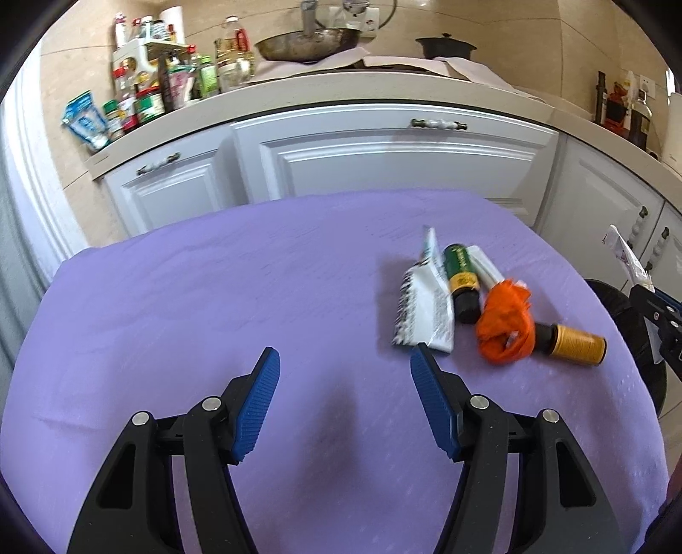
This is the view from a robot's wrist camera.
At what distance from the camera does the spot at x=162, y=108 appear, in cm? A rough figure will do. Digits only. 39
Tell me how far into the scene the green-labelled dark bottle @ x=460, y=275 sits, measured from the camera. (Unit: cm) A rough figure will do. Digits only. 19
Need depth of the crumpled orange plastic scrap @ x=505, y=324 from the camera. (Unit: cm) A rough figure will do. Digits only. 13
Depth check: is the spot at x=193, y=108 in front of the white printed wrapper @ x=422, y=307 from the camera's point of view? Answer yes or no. no
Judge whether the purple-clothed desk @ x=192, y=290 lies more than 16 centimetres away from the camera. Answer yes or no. yes
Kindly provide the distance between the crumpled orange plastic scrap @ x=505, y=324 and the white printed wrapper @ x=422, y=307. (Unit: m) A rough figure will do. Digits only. 0.06
